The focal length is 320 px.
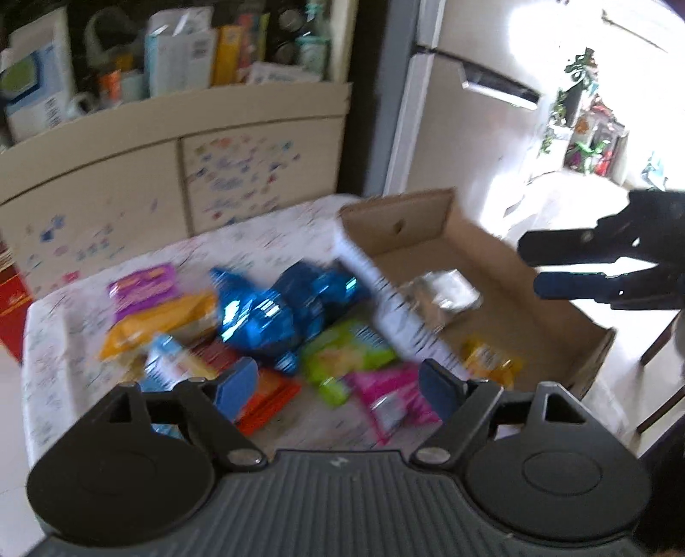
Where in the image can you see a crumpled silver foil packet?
[441,296]

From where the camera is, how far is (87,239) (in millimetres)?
304

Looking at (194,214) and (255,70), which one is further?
(194,214)

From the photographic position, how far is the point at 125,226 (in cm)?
33.5

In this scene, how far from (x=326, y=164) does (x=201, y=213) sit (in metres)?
0.217

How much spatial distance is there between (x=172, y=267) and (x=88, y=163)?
17.1cm

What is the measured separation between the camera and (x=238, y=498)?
1.81 inches

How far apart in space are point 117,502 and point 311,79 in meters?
0.493

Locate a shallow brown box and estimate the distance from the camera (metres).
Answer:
[480, 262], 0.405 metres

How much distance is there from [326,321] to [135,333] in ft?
0.560

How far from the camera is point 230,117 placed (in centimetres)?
34.5

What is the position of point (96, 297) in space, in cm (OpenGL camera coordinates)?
(-29.7, -1.3, -30.7)

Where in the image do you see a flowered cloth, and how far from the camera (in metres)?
(266, 240), 0.420 metres

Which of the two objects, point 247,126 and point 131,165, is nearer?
point 131,165

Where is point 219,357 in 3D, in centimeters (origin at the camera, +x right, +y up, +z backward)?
(-9.5, -5.6, -23.7)

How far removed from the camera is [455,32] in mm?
337

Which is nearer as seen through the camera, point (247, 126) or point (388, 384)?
point (388, 384)

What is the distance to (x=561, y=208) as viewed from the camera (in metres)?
1.881

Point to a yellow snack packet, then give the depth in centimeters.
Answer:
(492,362), 27.9 centimeters

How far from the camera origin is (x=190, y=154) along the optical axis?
341mm

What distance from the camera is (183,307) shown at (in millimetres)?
239
